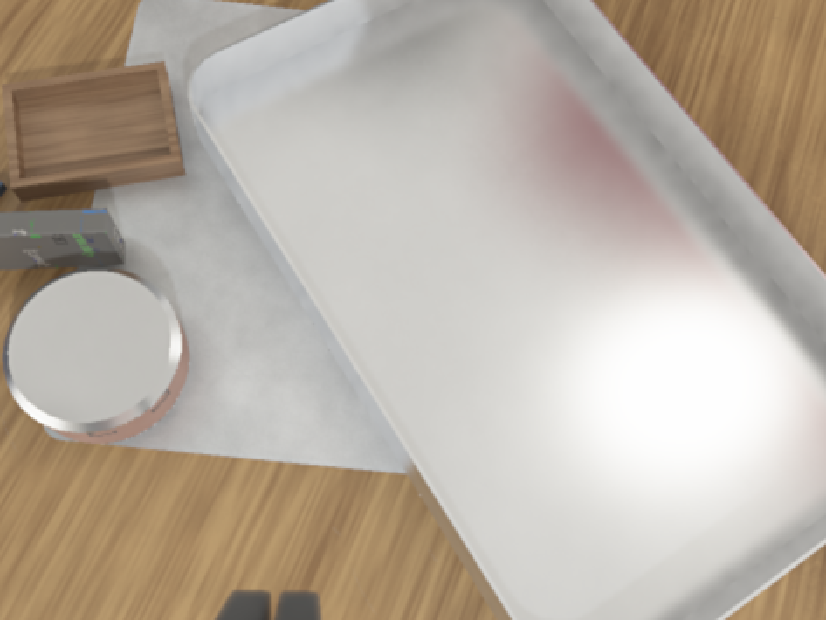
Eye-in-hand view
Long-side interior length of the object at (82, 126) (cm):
8
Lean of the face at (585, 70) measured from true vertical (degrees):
89
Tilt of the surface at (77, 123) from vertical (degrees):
90
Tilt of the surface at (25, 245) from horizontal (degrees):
90
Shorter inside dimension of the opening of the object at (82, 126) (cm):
6
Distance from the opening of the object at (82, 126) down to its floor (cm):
1
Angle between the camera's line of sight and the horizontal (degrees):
68
